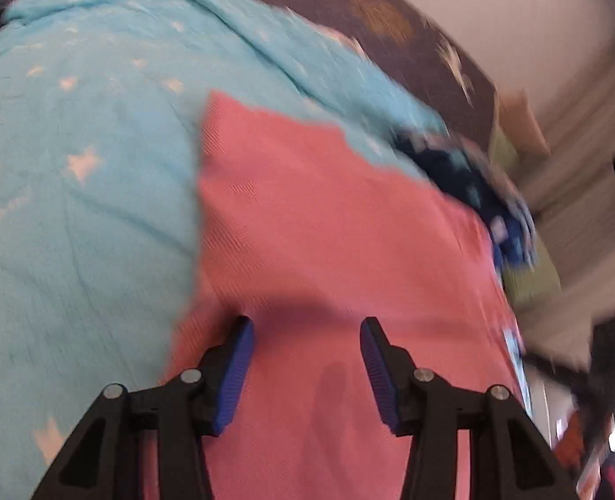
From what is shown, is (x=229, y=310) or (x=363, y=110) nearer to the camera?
(x=229, y=310)

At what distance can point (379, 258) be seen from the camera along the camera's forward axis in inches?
7.20

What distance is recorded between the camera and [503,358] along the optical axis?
0.765 feet

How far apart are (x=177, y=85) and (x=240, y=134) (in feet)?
0.324

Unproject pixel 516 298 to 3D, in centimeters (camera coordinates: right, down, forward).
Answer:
(80.6, 17.8, 80.8)

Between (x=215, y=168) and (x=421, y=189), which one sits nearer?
(x=215, y=168)

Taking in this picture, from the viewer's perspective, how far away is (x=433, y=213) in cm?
28.9

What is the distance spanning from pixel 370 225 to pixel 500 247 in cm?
35.0

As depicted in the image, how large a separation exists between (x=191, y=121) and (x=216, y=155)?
0.053 m

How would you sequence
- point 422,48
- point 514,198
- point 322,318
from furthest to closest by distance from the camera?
1. point 422,48
2. point 514,198
3. point 322,318

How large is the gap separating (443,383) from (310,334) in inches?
2.67

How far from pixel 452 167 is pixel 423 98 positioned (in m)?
0.505

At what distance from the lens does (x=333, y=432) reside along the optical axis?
10.1 cm

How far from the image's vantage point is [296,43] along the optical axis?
467 mm

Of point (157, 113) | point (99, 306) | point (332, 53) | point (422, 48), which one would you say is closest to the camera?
point (99, 306)

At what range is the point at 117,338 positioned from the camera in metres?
0.080

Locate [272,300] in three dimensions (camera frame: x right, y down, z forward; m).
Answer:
(-0.015, 0.022, 0.116)

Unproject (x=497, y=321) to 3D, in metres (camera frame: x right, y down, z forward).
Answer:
(0.233, 0.086, 0.264)

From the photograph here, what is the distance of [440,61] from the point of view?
0.746 metres

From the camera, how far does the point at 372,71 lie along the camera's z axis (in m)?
0.577

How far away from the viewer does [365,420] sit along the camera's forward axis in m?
0.111

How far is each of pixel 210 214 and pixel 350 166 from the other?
14.6 cm

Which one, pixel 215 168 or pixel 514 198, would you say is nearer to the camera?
pixel 215 168
